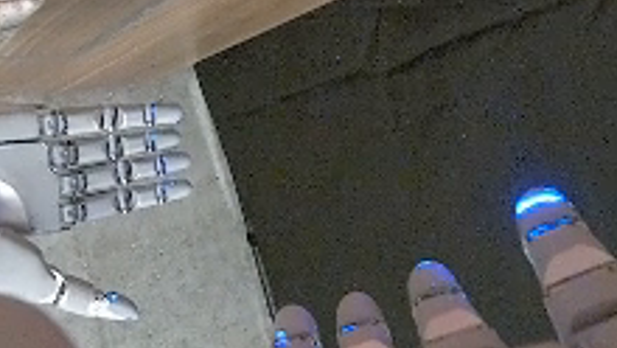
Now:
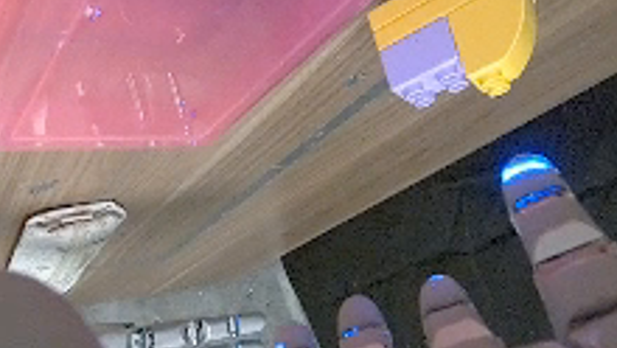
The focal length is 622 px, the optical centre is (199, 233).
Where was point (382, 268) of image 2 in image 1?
[294, 83]
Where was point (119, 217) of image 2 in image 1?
[35, 2]
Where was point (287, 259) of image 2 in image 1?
[200, 67]
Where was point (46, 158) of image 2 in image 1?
out of view
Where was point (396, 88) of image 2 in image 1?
out of view
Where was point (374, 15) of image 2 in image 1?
out of view
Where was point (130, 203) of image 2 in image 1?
out of view
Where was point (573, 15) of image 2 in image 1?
out of view
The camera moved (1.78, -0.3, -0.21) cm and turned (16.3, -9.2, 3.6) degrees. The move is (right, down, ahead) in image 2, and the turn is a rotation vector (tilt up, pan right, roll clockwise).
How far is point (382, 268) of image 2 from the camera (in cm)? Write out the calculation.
In image 1: (294, 83)
Lens distortion: small, but non-square pixels can throw off triangulation
Depth by eye ≈ 93.4 cm
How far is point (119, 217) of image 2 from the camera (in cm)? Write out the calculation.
In image 1: (35, 2)
Lens distortion: small, but non-square pixels can throw off triangulation
Depth by eye ≈ 53.7 cm
